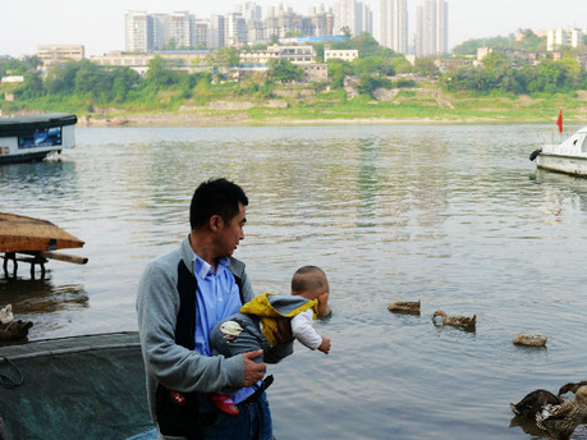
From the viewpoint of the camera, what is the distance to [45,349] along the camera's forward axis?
6293 mm

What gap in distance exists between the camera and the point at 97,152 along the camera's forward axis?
72.5m

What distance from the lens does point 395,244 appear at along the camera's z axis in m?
19.6

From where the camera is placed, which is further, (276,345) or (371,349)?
(371,349)

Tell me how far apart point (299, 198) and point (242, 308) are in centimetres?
2651

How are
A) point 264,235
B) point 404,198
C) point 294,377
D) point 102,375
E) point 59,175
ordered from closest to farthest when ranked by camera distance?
point 102,375 → point 294,377 → point 264,235 → point 404,198 → point 59,175

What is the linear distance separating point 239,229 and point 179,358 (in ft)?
2.40

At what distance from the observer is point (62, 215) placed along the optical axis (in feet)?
88.8

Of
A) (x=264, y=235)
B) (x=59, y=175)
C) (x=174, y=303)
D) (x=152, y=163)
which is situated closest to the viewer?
(x=174, y=303)

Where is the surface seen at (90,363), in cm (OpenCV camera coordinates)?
(-158, 112, 637)

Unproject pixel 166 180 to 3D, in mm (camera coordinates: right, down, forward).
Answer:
(-6302, -1962, 40246)

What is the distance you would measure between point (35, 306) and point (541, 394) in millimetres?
9104

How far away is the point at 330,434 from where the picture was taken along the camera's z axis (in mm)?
7784

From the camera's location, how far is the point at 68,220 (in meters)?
25.7

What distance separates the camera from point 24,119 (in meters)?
57.6

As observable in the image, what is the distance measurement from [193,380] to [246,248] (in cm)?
1543

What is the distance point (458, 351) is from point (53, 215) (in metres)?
19.6

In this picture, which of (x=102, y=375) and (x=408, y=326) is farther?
(x=408, y=326)

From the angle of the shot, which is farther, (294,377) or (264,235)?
(264,235)

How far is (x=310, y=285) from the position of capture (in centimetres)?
425

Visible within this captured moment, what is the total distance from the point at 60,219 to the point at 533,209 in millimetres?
15754

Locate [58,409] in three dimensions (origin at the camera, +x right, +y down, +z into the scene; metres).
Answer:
(-1.70, 1.37, 5.95)

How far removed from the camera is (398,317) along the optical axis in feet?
40.3
